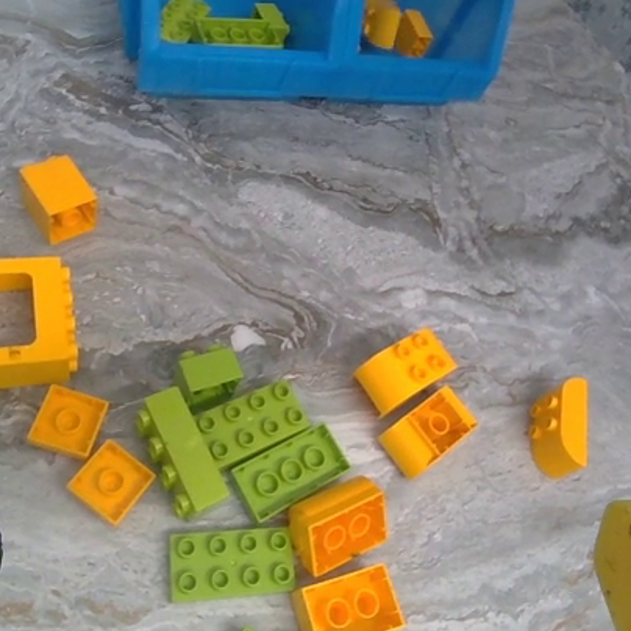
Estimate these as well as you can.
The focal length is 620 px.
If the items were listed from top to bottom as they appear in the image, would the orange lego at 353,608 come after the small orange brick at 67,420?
Yes.
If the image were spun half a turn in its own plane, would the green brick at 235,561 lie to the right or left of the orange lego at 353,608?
Right.
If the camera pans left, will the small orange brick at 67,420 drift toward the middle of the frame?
Yes.
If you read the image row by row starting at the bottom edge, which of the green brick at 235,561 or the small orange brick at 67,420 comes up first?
The green brick.
